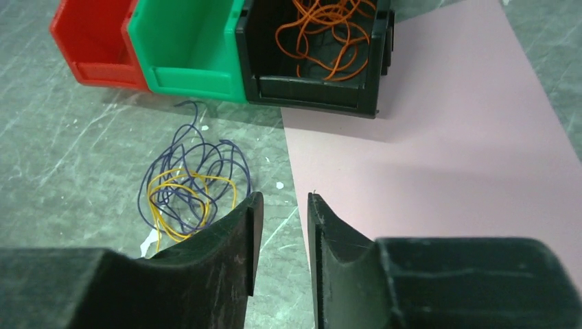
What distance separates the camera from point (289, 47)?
0.304 metres

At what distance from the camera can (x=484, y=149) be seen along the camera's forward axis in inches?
9.43

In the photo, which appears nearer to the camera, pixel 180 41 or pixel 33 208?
pixel 180 41

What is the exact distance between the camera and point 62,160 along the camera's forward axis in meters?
0.381

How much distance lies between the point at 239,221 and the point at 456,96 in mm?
234

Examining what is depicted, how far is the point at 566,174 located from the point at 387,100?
14.5 cm

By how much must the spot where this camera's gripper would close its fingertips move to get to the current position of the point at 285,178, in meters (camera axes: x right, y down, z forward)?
(-0.004, -0.004, 0.135)

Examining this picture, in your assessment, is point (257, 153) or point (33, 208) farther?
point (33, 208)

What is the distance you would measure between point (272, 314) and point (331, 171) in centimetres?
13.5

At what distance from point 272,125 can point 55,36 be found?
0.267 m

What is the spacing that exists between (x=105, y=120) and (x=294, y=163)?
0.266m

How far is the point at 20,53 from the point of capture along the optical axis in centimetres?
47.1

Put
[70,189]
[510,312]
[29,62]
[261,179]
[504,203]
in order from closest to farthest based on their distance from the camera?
[510,312] → [504,203] → [261,179] → [70,189] → [29,62]

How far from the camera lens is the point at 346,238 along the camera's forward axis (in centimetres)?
8.6

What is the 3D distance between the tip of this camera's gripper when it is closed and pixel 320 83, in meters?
0.131

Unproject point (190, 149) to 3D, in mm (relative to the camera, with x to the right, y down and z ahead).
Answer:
(-115, -14, 323)

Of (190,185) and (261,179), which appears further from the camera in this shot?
(190,185)

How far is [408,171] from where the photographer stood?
0.252m

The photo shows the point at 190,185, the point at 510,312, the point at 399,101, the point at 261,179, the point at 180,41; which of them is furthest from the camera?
the point at 180,41

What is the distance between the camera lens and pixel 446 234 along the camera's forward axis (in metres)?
0.232

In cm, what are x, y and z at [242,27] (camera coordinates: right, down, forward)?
(-4.4, -11.0, 24.1)

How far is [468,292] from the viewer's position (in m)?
0.030

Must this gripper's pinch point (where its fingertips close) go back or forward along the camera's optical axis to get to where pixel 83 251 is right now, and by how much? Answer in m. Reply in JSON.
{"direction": "back", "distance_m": 0.116}

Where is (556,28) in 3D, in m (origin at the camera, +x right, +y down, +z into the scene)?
(0.219, -0.113, 0.248)

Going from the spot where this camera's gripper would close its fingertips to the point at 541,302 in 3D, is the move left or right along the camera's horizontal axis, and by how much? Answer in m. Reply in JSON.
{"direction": "right", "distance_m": 0.030}

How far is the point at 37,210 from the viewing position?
371 mm

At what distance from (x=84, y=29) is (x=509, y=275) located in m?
0.457
